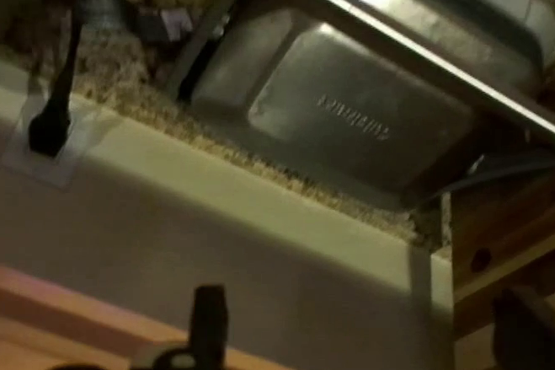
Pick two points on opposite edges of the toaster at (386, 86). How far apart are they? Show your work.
Actual size ≈ 35.7 cm
Edge pixels: (166, 86), (539, 86)
Size in the image = 539 - 166 = 373 px
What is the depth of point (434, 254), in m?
0.826
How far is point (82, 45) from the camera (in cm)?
68.0
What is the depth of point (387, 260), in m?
0.783
